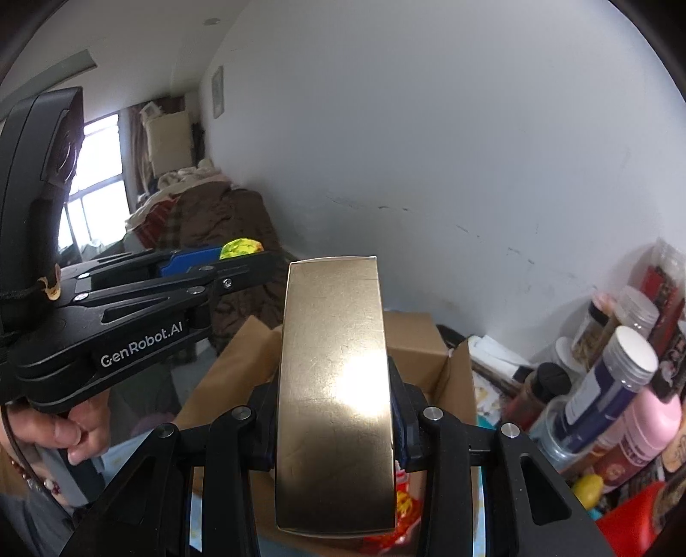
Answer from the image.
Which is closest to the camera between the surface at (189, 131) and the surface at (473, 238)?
The surface at (473, 238).

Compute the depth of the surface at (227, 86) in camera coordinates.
118.4 cm.

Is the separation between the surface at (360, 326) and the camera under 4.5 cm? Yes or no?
No.

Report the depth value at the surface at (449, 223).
43.6 cm.

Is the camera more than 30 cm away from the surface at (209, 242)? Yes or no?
Yes.

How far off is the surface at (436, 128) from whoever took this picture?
37.6 cm.

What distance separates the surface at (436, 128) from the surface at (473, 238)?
20.7 cm.

